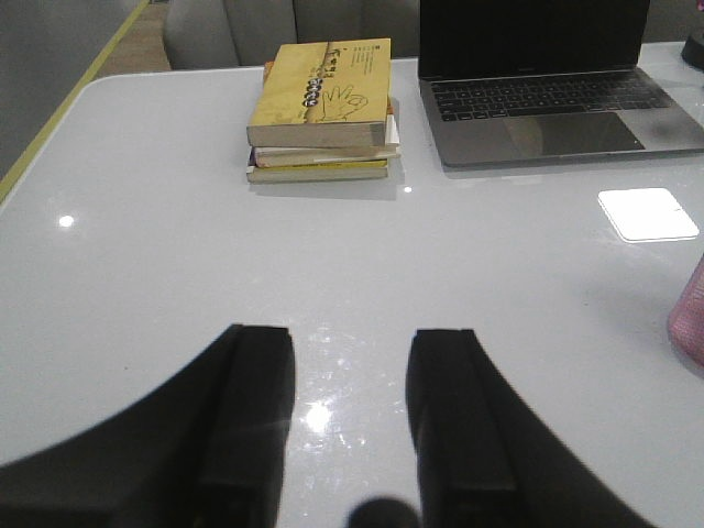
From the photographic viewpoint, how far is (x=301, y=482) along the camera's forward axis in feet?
1.132

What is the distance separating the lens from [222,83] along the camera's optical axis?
777mm

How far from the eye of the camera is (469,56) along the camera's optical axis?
0.730m

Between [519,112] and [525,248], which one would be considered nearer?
[525,248]

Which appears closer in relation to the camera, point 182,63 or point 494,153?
point 494,153

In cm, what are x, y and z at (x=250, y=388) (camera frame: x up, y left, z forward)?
(-2.6, 1.8, 9.3)

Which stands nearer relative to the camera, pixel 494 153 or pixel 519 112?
pixel 494 153

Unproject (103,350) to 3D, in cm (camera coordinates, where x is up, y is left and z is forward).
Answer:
(-8.7, 19.7, 42.9)

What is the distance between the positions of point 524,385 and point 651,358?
101 millimetres

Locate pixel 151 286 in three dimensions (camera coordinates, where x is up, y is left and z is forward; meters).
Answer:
(-0.042, 0.179, 0.480)

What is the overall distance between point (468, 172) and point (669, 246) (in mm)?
205

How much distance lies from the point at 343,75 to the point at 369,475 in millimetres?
447

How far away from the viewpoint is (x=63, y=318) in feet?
1.497

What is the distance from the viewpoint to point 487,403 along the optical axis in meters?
0.089

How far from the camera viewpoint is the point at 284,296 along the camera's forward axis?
46.5 centimetres

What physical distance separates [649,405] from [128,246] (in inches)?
18.05

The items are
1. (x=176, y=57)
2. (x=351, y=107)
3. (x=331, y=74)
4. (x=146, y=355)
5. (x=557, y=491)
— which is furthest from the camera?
(x=176, y=57)

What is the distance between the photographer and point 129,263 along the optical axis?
1.655 ft

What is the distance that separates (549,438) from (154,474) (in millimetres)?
55

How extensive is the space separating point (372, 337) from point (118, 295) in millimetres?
227

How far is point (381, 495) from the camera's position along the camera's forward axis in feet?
1.107

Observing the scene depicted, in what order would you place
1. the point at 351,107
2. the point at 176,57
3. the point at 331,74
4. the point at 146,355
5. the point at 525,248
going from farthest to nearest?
the point at 176,57, the point at 331,74, the point at 351,107, the point at 525,248, the point at 146,355

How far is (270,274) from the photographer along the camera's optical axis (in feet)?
1.596
